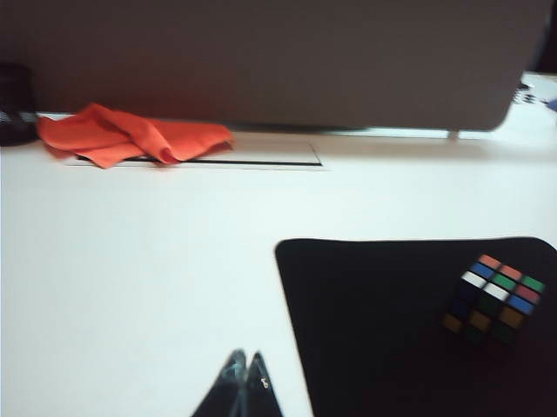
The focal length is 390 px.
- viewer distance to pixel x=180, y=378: 12 inches
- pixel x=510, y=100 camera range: 31 inches
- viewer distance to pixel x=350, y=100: 29 inches
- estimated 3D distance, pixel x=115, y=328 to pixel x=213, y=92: 18 inches
